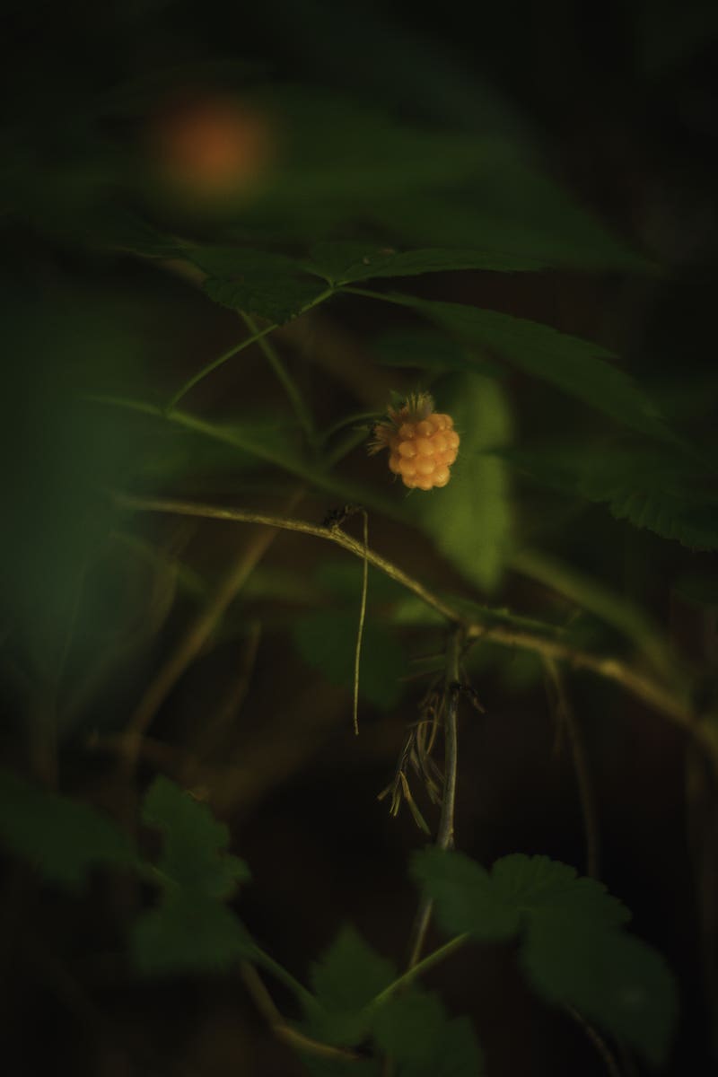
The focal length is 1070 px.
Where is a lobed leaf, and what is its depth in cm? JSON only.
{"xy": [551, 359], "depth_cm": 20.9}
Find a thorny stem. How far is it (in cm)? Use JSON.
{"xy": [450, 786], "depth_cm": 19.2}
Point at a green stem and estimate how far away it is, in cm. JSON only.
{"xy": [267, 456], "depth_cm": 22.9}
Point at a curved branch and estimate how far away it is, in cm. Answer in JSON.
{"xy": [464, 618], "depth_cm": 22.8}
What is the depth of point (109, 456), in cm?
20.4
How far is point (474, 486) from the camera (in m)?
0.275
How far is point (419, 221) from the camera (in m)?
0.260
